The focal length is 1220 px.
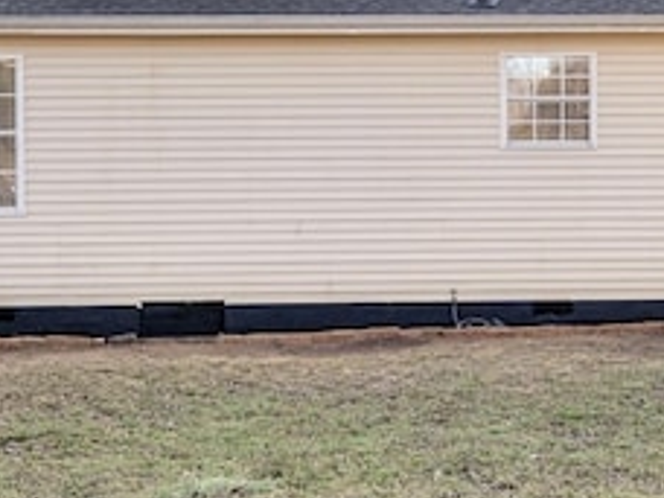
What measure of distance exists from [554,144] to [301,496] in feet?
20.7

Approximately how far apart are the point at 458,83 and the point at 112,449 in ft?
18.6

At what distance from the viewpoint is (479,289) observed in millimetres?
10924

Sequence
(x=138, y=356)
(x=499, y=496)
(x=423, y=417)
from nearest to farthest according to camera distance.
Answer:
(x=499, y=496)
(x=423, y=417)
(x=138, y=356)

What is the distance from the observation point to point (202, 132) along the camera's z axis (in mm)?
11110

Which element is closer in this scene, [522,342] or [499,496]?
[499,496]

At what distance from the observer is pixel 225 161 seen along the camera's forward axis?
11.1 m

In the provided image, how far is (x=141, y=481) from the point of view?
5565 mm

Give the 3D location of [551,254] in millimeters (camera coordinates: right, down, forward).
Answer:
(1977, 52, 10840)

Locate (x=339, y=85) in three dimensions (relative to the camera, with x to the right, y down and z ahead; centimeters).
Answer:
(8, -145, 1101)

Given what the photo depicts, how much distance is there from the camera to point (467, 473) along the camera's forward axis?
5.47 m

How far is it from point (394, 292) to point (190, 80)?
2595 millimetres

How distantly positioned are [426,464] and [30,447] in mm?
2111

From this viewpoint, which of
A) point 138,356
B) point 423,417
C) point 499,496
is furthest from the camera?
point 138,356

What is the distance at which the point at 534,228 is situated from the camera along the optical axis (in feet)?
35.6

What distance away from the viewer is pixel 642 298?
1074 centimetres

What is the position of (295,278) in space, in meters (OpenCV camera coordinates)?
(-0.31, 0.26, 11.11)

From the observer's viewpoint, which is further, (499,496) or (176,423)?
(176,423)

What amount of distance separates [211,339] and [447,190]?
2445mm

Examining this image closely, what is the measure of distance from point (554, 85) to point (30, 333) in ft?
16.8

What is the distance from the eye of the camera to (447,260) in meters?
11.0

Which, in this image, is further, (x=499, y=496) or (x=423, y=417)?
(x=423, y=417)

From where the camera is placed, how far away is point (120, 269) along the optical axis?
11196 millimetres
